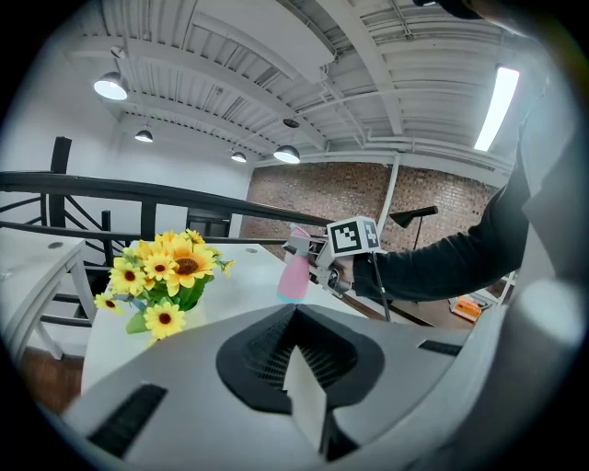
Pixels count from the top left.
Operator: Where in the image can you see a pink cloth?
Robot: not visible
